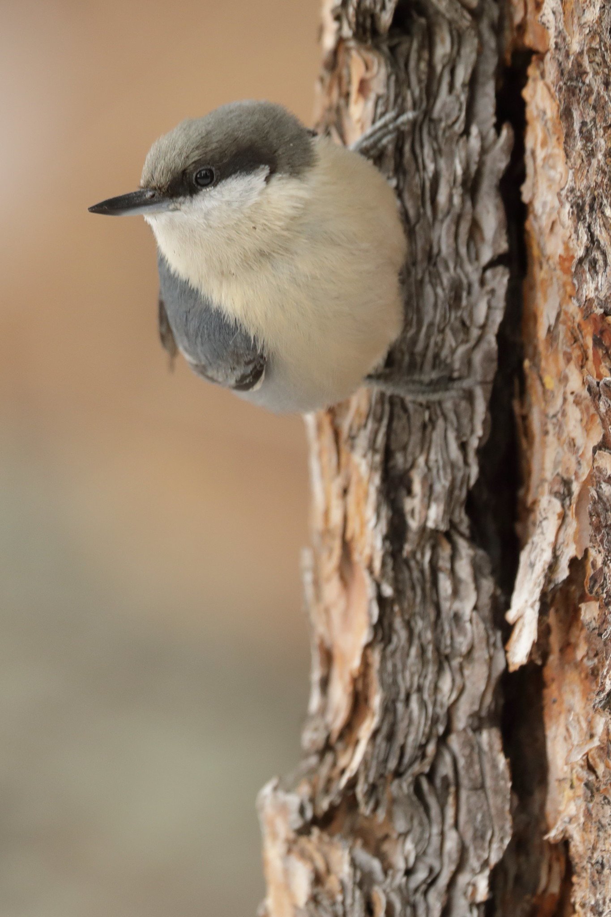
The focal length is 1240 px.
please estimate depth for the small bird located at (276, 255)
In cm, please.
The depth is 23.5 centimetres.
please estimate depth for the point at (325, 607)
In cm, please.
The depth is 28.2 centimetres.
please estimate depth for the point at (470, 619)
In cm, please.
The depth is 25.1 centimetres.
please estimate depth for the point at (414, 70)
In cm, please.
The depth is 25.8 centimetres.
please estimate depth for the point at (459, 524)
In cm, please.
The depth is 25.6 centimetres.
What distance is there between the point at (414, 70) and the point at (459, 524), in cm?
~9.4 centimetres
